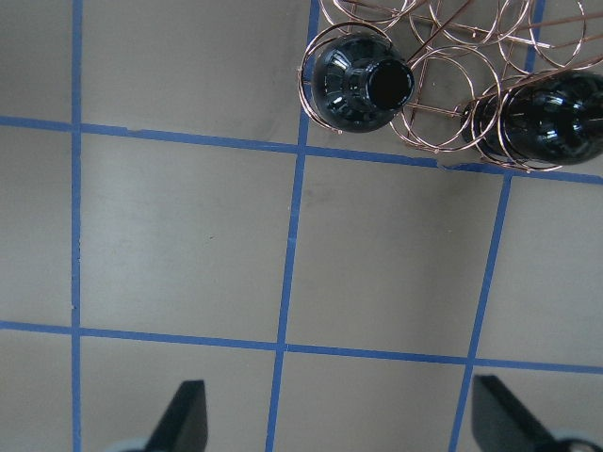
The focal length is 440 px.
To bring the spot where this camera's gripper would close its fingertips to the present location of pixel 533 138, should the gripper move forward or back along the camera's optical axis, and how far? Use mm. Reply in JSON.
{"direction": "forward", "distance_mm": 178}

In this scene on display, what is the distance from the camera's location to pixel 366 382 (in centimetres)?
54.9

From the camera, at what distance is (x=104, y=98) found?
0.467m

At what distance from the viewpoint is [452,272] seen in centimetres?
52.2

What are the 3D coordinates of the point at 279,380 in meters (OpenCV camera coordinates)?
(-0.030, 0.193, 0.545)

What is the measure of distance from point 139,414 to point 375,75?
0.513 meters

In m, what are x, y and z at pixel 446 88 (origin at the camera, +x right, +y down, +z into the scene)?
(0.155, -0.149, 0.475)

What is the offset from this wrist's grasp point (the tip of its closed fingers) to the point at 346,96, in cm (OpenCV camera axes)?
(1.7, -14.6, 13.9)

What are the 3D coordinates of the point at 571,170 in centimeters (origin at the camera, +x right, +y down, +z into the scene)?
(30.7, -6.3, 50.0)

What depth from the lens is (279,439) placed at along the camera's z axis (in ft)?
1.847

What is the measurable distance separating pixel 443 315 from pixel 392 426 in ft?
0.530

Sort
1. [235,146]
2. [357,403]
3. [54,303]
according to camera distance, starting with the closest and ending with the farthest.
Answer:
[235,146] → [54,303] → [357,403]

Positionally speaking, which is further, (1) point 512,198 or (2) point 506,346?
(2) point 506,346

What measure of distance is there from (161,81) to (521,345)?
1.724ft

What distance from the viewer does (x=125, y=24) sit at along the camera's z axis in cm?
45.2

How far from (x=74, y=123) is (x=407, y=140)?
1.169ft

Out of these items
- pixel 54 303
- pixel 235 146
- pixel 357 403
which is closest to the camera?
pixel 235 146

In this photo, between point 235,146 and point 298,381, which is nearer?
point 235,146

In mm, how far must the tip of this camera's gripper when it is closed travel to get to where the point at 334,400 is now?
426

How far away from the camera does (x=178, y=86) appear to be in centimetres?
46.7

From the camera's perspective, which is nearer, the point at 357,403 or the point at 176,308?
the point at 176,308

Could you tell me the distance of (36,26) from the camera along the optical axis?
0.449 metres

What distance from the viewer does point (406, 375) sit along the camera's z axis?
1.801 feet

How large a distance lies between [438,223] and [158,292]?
0.337 metres

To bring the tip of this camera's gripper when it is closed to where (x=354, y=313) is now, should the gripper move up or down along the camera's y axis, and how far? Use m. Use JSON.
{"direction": "down", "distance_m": 0.047}

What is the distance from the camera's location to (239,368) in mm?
540

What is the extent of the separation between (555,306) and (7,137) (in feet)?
2.174
